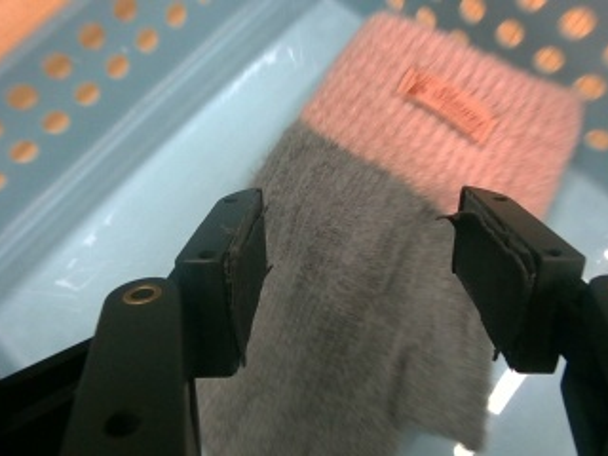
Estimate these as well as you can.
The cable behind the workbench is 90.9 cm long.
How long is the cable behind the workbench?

90.9 cm

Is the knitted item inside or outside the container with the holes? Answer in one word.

Inside

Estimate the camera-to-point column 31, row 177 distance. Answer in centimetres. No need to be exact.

16 centimeters

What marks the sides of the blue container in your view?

Rows of round holes

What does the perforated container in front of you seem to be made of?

Blue plastic

